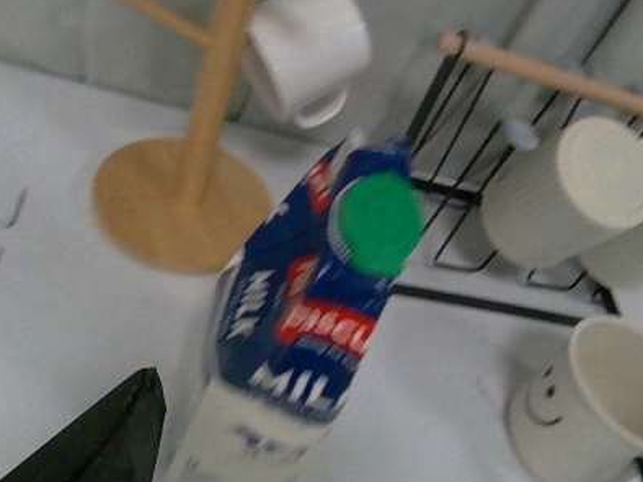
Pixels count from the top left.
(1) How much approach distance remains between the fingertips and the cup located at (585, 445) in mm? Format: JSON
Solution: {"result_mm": 186}
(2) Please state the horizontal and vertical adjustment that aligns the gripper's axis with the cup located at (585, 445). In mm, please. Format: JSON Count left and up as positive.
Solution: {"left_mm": -121, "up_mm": -220}
